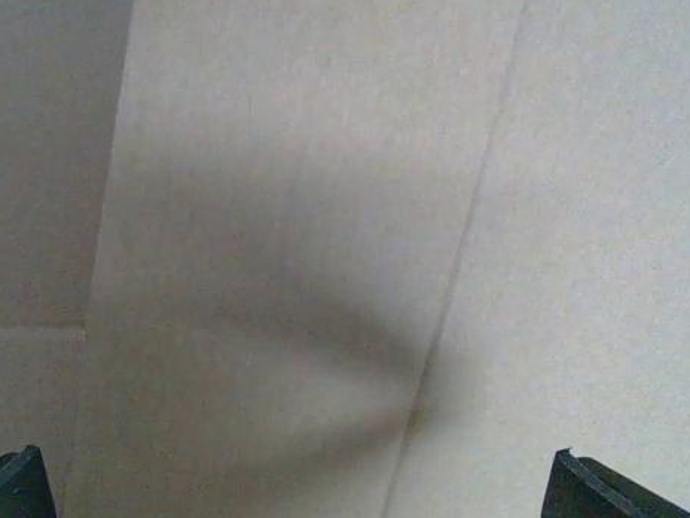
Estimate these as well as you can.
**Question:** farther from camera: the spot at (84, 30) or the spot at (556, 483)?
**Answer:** the spot at (84, 30)

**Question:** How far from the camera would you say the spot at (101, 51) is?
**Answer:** 16.0 centimetres

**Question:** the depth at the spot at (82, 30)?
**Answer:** 15.8 centimetres

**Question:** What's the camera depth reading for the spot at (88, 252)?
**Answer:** 14.8 centimetres

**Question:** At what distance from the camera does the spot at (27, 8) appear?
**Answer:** 15.1 centimetres

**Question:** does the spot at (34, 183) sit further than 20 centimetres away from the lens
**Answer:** nope

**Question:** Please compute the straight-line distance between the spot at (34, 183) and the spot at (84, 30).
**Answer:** 4.7 centimetres

